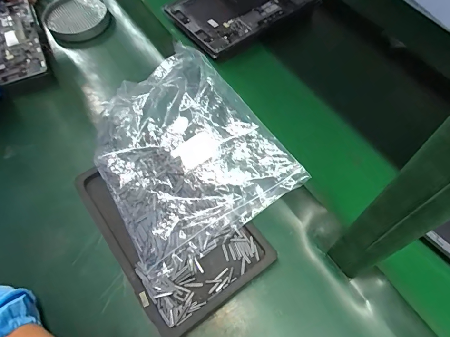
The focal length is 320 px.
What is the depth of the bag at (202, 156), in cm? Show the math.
Endpoints: (141, 278), (291, 154)
Actual size ≈ 26.6 cm
Size in the image = √((291 − 141)² + (278 − 154)²) = 195 px
Distance = focal length × actual size ÷ size in the image = 320 × 26.6 ÷ 195 = 43.7 cm
